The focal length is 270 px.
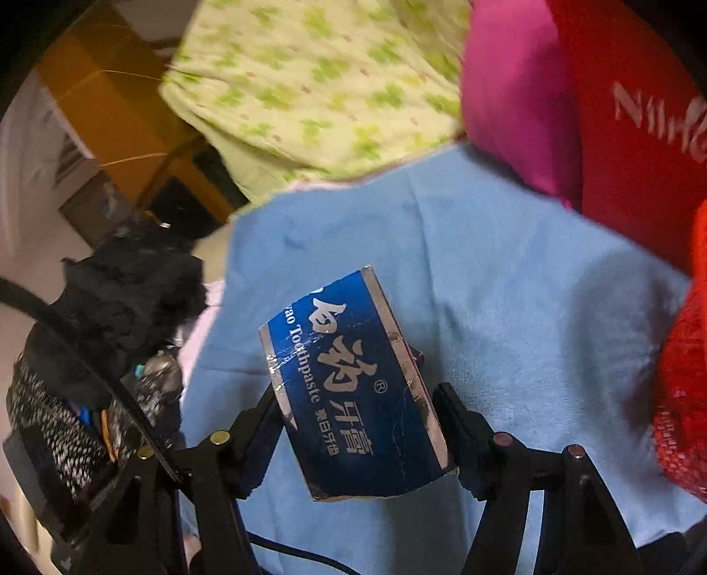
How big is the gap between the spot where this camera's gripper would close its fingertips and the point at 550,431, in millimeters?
170

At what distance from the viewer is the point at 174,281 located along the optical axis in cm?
63.9

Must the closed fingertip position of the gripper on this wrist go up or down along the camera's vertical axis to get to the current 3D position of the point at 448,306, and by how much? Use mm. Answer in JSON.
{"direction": "up", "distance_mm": 42}

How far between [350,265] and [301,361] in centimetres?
33.8

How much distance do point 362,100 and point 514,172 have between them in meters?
0.564

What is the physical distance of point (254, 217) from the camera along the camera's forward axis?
663mm

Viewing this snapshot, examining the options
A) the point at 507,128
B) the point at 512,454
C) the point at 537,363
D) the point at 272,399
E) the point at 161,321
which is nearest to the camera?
the point at 512,454

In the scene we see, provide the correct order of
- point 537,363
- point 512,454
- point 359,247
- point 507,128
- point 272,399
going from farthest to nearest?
point 359,247 > point 507,128 > point 537,363 > point 272,399 > point 512,454

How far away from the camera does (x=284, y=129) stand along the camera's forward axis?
0.704 metres

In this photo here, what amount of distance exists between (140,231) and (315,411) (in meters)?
1.158

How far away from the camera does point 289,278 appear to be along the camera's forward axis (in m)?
0.514

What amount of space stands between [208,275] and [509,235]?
81.4 centimetres

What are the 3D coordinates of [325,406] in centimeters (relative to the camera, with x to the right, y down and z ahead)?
(-1.2, 3.6, 9.7)

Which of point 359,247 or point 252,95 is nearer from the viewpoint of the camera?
point 359,247

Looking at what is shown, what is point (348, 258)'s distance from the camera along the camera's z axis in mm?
443

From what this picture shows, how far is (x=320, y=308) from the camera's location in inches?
4.47

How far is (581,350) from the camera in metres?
0.182

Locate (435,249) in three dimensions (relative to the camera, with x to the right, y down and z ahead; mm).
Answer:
(103, -83, 348)

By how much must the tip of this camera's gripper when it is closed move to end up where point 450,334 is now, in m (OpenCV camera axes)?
(0.092, -0.013, 0.136)

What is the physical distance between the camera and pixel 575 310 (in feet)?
0.670

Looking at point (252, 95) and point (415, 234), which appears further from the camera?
point (252, 95)

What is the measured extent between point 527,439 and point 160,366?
317 millimetres

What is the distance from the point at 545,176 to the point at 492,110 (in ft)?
0.417

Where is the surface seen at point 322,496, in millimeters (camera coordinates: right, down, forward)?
(-14, 71, 86)

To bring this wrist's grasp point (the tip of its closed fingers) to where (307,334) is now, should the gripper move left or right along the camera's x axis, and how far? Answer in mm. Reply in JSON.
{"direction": "left", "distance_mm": 22}

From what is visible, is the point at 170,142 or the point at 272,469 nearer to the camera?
the point at 272,469

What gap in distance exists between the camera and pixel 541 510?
5.10 inches
